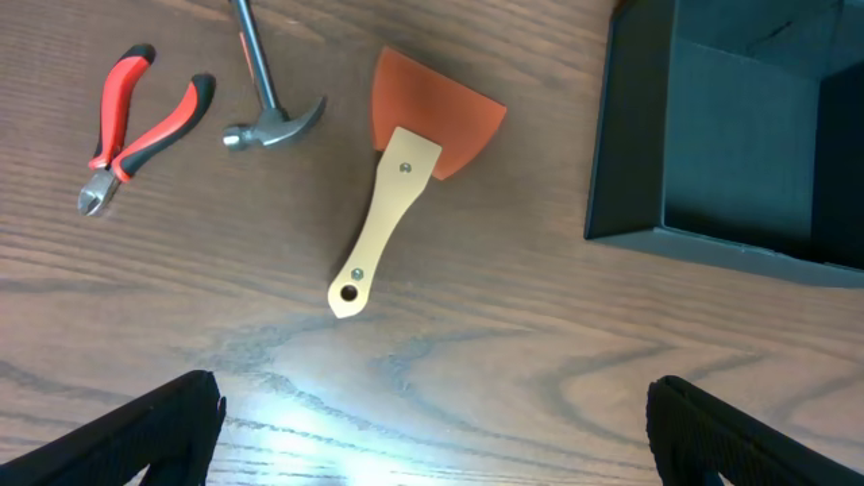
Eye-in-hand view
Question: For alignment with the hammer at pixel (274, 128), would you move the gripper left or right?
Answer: left

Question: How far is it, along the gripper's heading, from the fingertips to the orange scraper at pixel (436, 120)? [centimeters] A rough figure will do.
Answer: about 24 centimeters

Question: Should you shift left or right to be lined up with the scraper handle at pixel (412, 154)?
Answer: left

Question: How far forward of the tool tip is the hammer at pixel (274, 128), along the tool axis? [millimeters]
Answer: about 210 millimeters

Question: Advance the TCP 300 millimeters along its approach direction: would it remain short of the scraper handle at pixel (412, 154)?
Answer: no

